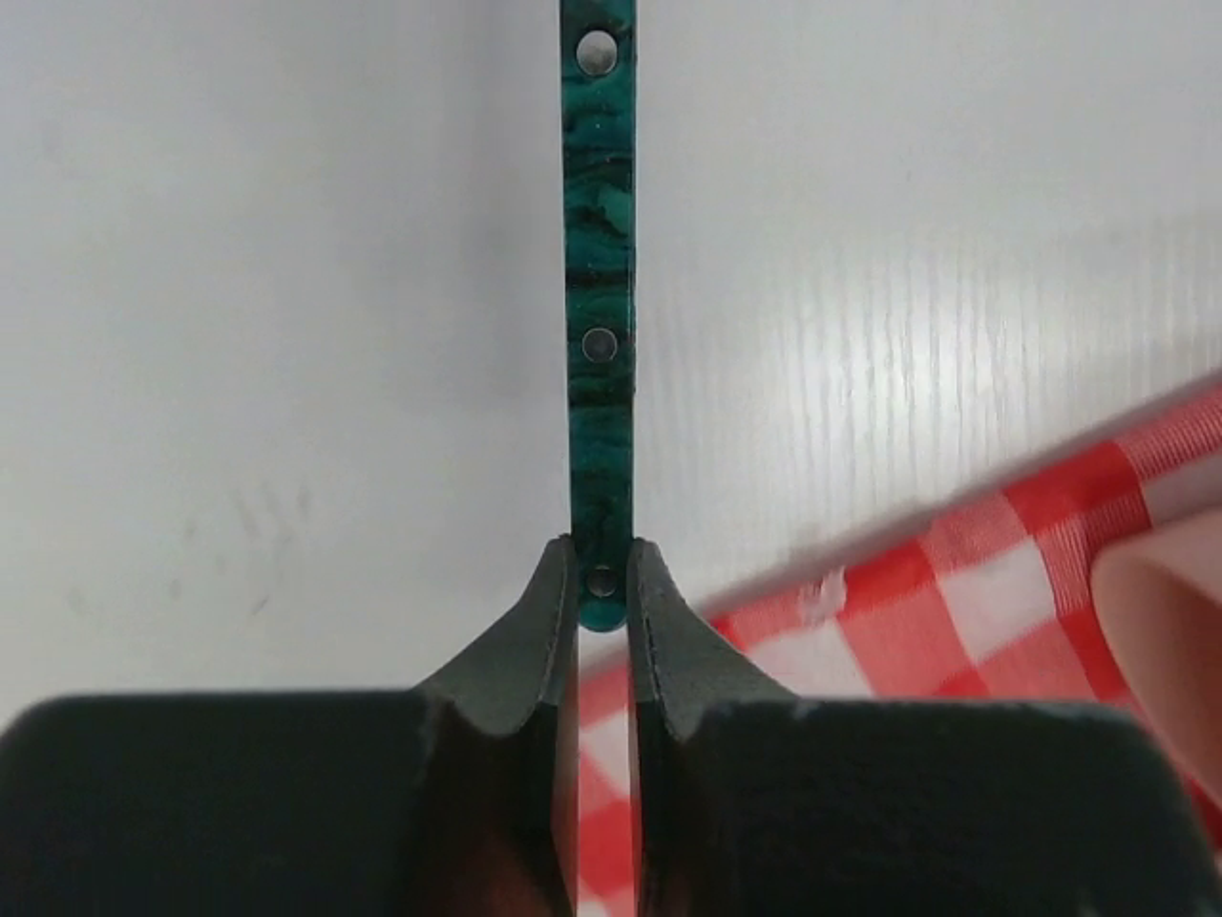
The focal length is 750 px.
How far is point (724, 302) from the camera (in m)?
0.185
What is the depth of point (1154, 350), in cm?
17.4
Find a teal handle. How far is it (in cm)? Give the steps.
Location: (596, 94)
Edge pixels: (568, 315), (632, 315)
Span in the image = 632 - 568 = 64 px
Actual span ≈ 1.0 cm
Depth = focal length × actual span / span in the image = 750 × 1.0 / 64 = 11.7 cm
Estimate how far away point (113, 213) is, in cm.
19.8
